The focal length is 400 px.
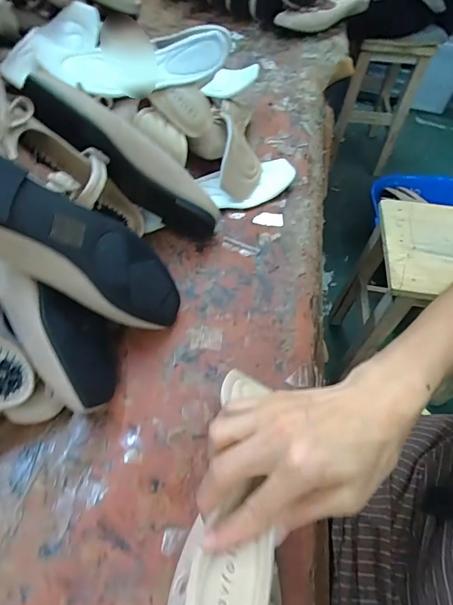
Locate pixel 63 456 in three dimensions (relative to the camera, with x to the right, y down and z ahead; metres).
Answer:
(-0.146, 0.138, 0.356)

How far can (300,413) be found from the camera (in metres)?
0.252

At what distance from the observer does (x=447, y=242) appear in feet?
2.630

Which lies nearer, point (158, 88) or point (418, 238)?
point (158, 88)

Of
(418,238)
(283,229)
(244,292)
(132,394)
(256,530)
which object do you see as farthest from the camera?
(418,238)

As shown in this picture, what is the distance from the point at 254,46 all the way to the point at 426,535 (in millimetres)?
820

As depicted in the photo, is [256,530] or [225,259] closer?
[256,530]

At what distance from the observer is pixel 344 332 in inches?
48.35

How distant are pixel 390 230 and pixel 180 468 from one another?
657mm

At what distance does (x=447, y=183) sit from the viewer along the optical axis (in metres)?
1.430

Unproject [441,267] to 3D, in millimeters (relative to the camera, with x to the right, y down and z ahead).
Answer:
(414, -68, 761)

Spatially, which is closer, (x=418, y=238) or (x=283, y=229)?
(x=283, y=229)

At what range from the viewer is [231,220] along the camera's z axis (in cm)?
52.8

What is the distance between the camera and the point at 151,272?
0.398m

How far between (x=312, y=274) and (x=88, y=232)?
10.44 inches

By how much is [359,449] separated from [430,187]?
1.434m

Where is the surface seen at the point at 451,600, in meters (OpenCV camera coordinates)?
(0.182, 0.240, 0.319)

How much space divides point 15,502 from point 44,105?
0.376 meters

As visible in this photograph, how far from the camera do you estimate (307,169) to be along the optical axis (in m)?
0.574

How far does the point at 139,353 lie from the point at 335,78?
0.625 m

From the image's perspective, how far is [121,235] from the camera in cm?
36.9

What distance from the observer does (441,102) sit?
1769 millimetres

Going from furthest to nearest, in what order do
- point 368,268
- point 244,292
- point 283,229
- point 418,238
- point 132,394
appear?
point 368,268, point 418,238, point 283,229, point 244,292, point 132,394
